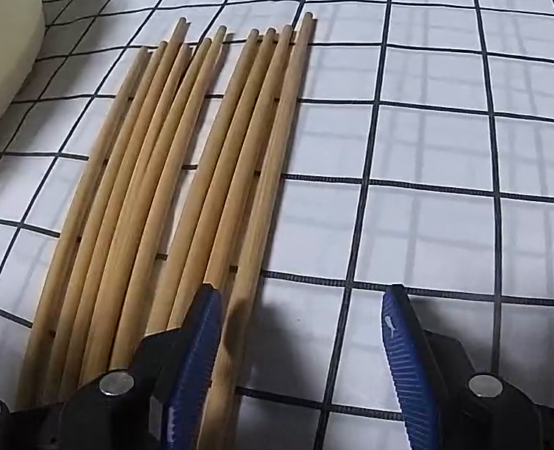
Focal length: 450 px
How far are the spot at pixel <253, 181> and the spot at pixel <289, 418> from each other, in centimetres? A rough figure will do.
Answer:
I get 8 cm.
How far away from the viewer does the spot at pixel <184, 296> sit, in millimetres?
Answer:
That's 143 mm.
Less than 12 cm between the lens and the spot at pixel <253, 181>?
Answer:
No
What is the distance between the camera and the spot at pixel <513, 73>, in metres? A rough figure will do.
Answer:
The camera is 0.17 m from the spot at pixel <513, 73>.
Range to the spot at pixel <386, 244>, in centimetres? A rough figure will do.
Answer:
14 cm from the camera.
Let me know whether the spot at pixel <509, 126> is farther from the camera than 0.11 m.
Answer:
Yes
